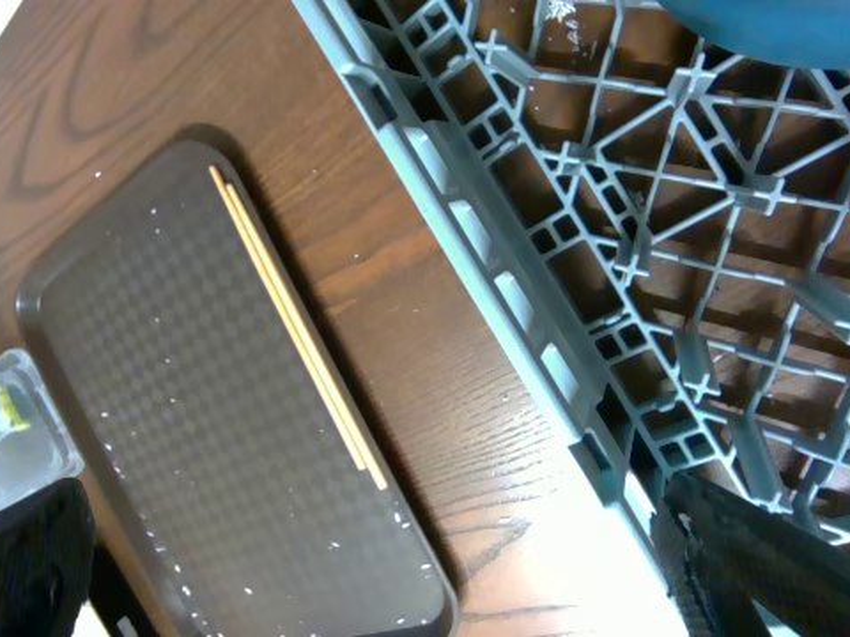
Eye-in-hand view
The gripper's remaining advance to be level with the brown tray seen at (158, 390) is 34 centimetres.
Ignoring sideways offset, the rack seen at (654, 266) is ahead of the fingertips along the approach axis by 21 centimetres.
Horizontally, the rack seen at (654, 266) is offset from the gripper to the right.
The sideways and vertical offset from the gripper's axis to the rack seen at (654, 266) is 15 centimetres right and 3 centimetres down.
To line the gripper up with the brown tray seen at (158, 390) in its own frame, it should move 18 centimetres left and 19 centimetres down.
